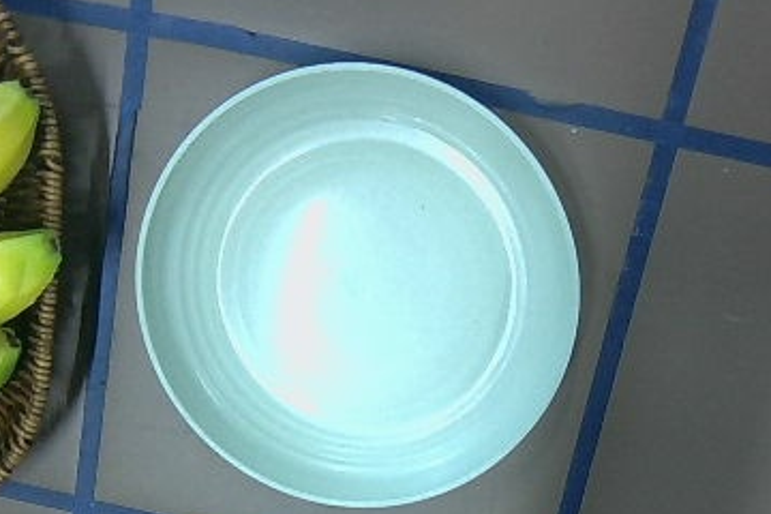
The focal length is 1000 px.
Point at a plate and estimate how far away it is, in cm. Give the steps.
Position in the image: (356, 260)
Edges: (356, 63), (356, 506)
Span in pixels = 506 - 63 = 443 px
Actual span ≈ 19.7 cm
Distance from the camera = focal length * actual span / span in pixels = 1000 * 19.7 / 443 = 44.5 cm
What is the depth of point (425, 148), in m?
0.437
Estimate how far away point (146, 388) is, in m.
0.485
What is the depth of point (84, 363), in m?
0.484
